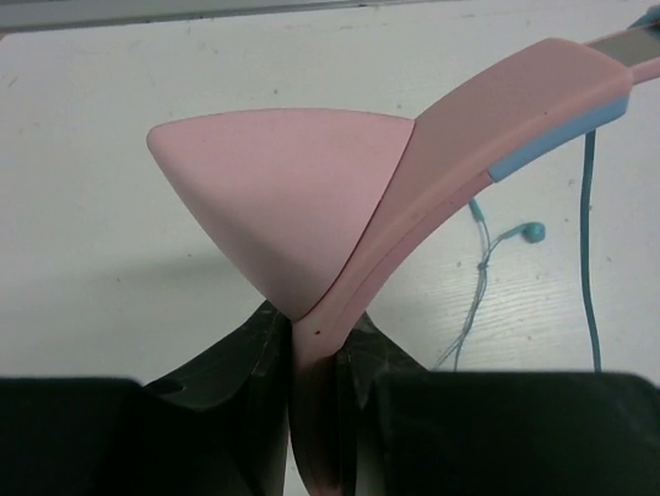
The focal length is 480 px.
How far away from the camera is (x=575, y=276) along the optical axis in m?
0.398

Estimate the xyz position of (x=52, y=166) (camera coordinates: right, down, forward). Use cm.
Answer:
(-21.9, -6.4, 37.6)

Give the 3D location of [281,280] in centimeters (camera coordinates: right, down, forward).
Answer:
(-1.0, 0.7, 10.2)

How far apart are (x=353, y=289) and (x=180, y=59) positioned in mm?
370

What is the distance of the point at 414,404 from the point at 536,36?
0.485 meters

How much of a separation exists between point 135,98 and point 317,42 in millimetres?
160

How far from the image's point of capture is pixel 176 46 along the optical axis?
15.77 inches

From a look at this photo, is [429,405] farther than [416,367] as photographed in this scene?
No

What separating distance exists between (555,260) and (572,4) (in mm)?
245

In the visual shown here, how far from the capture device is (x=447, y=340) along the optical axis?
1.248ft

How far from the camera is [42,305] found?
1.180 ft

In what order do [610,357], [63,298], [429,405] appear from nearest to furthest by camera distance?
[429,405]
[63,298]
[610,357]

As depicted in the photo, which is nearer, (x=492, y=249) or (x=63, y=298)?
(x=63, y=298)

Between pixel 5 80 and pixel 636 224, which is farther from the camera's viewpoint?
pixel 636 224

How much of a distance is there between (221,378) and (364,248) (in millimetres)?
35

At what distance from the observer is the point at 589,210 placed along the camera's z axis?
409 mm

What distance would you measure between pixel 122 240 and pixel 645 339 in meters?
0.433

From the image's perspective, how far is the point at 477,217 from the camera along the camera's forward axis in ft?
1.310

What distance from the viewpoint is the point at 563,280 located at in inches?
15.61

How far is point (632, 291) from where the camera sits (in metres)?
0.400

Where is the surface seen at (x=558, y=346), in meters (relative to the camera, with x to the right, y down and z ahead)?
(0.186, 0.080, 0.387)

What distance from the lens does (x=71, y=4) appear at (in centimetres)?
42.0

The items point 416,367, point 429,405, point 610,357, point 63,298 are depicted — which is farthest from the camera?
point 610,357
